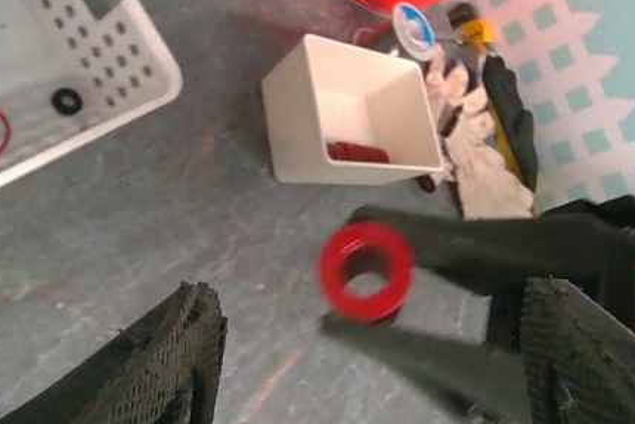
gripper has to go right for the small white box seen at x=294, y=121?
no

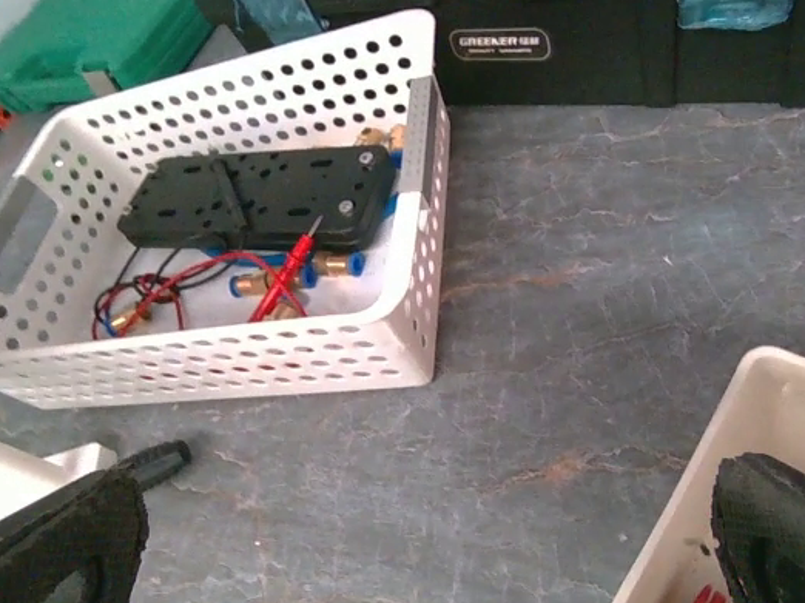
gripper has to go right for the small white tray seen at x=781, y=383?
yes

